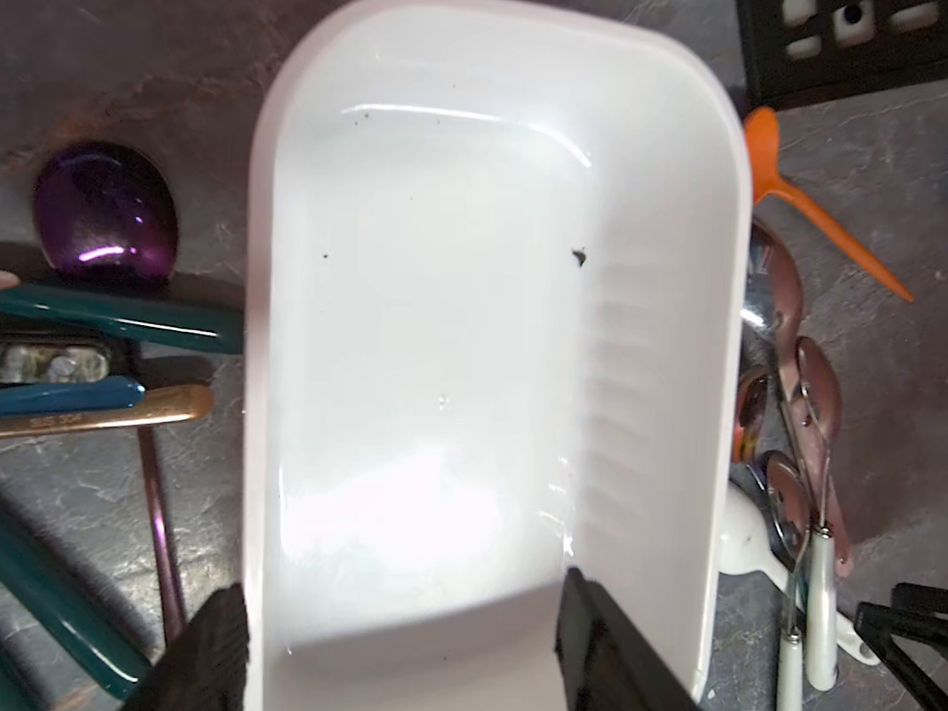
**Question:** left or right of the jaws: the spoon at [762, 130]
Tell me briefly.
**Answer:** Right, no doubt.

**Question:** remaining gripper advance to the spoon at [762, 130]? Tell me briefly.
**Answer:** Something like 20.5 centimeters.

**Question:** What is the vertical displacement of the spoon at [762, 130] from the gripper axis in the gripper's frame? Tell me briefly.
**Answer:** Nudge it 2.9 centimeters up.

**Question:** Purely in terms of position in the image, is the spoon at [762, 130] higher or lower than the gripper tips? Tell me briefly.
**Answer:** The spoon at [762, 130] is higher in the image.

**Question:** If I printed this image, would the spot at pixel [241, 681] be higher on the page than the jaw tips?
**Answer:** No.

